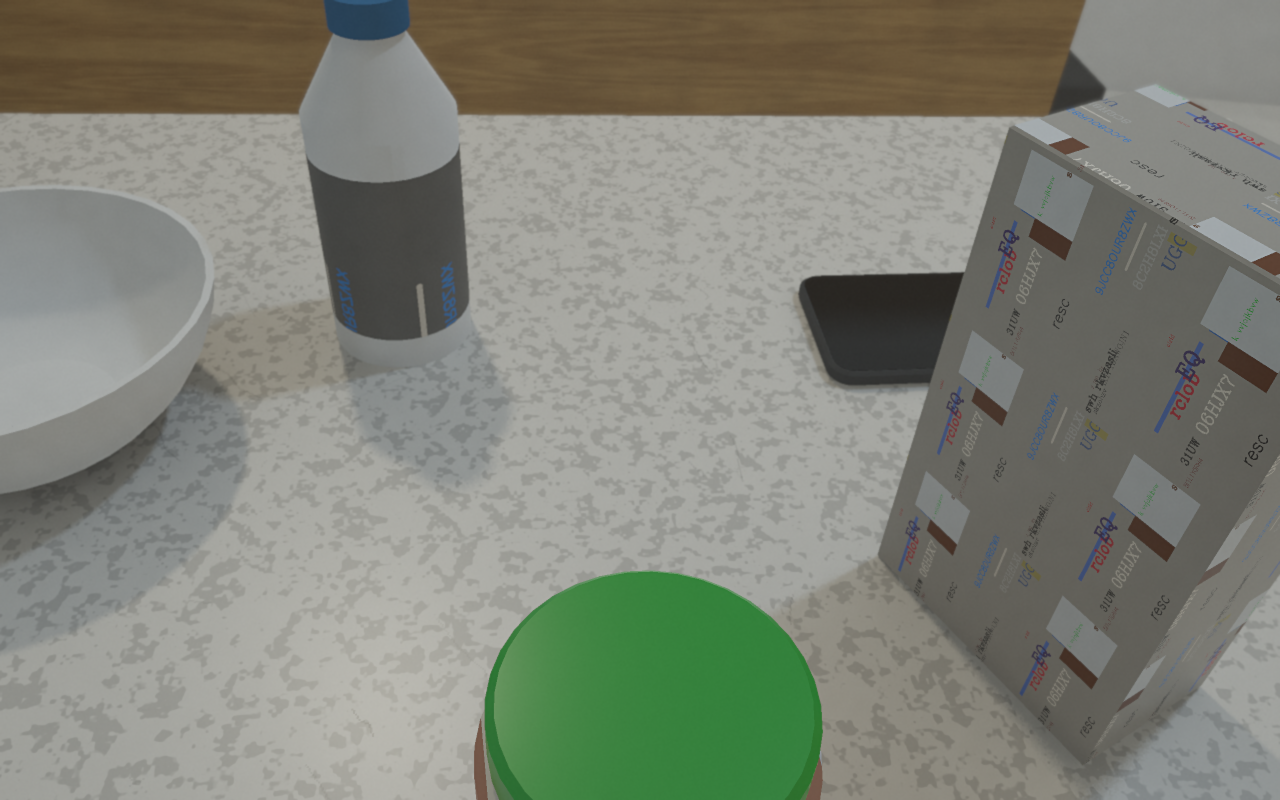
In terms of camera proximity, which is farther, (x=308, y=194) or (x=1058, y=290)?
(x=308, y=194)

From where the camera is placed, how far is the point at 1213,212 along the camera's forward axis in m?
0.25

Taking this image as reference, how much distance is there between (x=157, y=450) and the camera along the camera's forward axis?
419 mm

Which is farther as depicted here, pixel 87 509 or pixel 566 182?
pixel 566 182

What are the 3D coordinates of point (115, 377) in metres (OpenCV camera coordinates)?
(-0.218, -0.009, 0.443)

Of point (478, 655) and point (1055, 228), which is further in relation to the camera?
point (478, 655)

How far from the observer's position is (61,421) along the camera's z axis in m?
0.35

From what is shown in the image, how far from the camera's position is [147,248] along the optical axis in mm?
451

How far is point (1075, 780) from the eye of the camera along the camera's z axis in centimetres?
33.3

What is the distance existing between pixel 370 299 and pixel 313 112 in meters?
0.08

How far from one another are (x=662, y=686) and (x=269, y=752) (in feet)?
0.55

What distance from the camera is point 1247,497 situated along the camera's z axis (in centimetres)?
25.6

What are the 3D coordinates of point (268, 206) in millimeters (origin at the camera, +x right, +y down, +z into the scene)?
(-194, -101, 555)

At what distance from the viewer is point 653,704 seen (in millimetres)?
213

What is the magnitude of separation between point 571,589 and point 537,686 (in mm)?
25

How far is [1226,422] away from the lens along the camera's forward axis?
0.25 metres

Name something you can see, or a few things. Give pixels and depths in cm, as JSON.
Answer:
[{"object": "box", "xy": [1105, 415], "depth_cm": 28.5}]

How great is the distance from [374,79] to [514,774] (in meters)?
0.28
